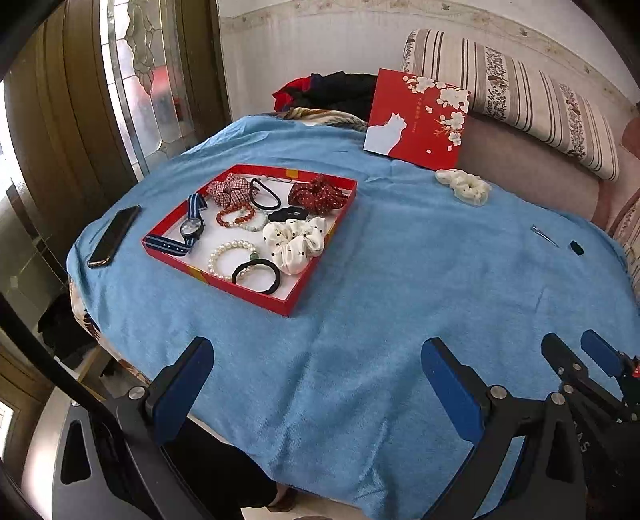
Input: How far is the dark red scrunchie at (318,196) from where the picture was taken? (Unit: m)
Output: The dark red scrunchie at (318,196) has a depth from the camera of 0.351 metres.
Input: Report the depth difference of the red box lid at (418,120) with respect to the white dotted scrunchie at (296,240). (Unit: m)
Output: Along the viewing axis, the red box lid at (418,120) lies beyond the white dotted scrunchie at (296,240) by 0.207 metres.
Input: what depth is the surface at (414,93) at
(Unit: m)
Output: The surface at (414,93) sits 0.447 metres from the camera.
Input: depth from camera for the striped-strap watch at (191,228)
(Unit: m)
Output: The estimated depth of the striped-strap watch at (191,228) from the camera is 0.338 metres.
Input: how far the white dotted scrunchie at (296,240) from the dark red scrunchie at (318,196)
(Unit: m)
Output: The direct distance between the white dotted scrunchie at (296,240) and the dark red scrunchie at (318,196) works out to 0.114 metres.
